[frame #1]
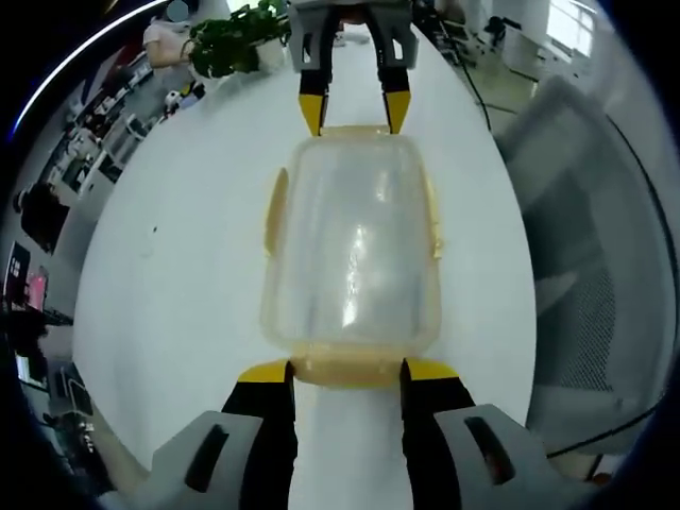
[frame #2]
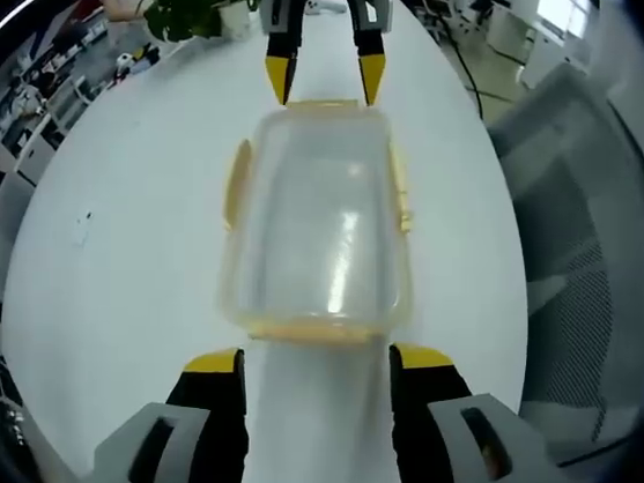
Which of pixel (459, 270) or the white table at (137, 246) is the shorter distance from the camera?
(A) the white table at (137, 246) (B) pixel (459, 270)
B
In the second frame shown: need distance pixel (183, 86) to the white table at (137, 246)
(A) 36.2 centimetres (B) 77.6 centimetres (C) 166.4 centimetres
A
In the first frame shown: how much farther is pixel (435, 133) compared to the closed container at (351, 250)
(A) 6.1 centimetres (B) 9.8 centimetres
B
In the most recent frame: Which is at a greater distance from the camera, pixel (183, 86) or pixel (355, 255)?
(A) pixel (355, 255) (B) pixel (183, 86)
B
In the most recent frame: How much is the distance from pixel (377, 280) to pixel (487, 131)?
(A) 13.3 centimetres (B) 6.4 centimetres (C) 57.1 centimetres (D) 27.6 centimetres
D
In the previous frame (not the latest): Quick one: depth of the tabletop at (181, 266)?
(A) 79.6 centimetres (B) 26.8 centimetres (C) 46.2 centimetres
B
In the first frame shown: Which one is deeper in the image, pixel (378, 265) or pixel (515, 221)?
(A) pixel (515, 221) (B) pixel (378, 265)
A
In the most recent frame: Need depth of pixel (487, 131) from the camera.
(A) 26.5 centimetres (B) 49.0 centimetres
A
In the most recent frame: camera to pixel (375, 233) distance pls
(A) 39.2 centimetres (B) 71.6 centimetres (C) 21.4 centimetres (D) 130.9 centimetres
C
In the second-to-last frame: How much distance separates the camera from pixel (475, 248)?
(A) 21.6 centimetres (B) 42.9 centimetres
A
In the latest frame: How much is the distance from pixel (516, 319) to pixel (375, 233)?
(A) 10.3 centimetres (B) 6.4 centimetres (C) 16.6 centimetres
C
